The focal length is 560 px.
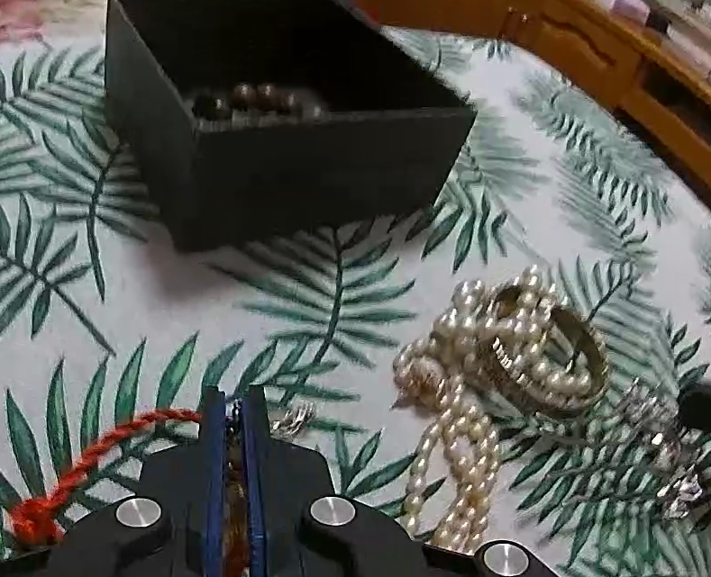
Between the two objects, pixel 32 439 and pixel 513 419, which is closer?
pixel 32 439

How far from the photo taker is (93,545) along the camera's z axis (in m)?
0.067

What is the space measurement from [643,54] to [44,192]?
1.390 meters

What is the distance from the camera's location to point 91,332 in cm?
16.3

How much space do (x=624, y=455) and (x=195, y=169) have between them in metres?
0.197

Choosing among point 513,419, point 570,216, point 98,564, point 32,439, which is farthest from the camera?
point 570,216

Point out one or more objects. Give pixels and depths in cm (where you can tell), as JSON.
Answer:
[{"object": "open black square box", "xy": [324, 157], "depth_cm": 19.5}, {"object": "brown wooden bead bracelet", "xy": [257, 99]}, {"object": "red braided cord bracelet", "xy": [90, 463]}]

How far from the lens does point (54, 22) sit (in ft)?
2.819

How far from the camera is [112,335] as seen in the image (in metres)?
0.165

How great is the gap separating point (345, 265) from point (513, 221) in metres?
0.111

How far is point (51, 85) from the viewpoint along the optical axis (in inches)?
9.62

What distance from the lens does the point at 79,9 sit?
913 mm

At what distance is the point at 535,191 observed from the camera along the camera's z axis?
314mm

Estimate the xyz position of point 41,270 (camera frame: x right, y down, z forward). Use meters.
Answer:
(-0.109, -0.006, 0.171)

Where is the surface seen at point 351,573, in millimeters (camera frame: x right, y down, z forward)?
(1, 40, 71)

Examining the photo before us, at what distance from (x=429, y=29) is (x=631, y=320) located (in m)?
1.665

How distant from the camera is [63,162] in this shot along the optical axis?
0.686 ft

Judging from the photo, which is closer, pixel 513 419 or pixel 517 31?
pixel 513 419
